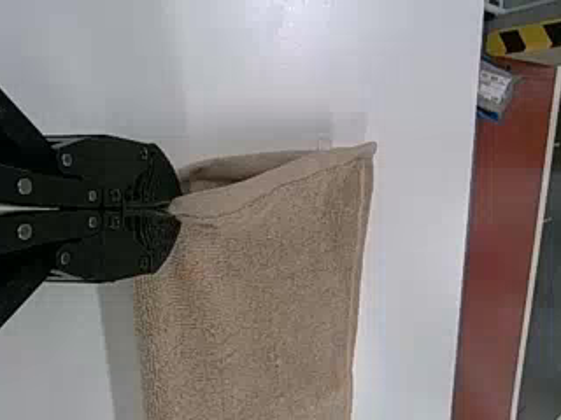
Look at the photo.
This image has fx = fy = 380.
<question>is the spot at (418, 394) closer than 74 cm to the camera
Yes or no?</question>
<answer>yes</answer>
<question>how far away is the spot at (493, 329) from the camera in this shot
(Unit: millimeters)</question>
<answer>around 2341 mm</answer>
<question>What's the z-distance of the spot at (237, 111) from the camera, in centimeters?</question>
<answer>around 24.3 cm</answer>
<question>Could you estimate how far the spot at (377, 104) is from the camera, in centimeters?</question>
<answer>around 30.5 cm</answer>
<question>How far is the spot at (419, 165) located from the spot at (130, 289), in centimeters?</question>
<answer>around 26.5 cm</answer>
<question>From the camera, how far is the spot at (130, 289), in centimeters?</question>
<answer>around 22.3 cm</answer>
